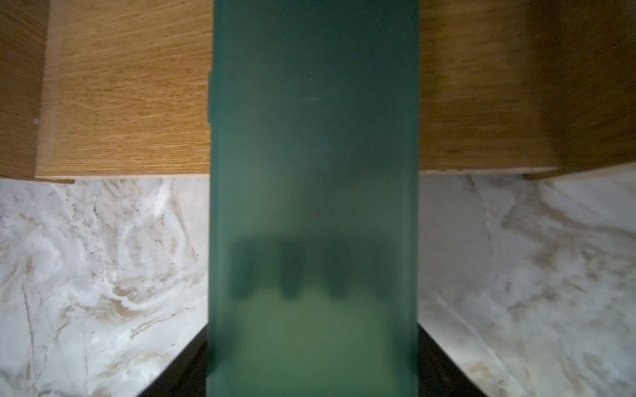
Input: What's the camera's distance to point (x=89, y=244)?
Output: That's 17.2cm.
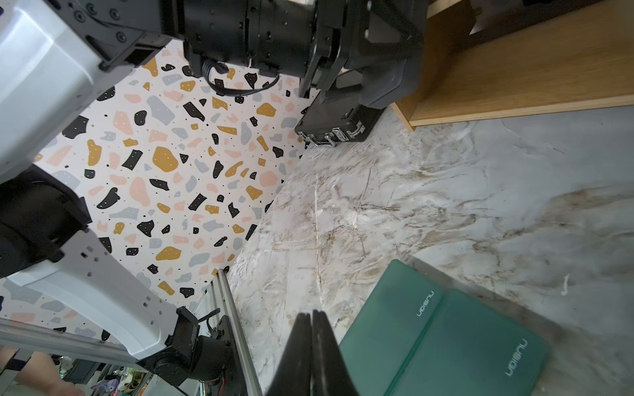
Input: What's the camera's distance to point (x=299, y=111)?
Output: That's 77.2cm.
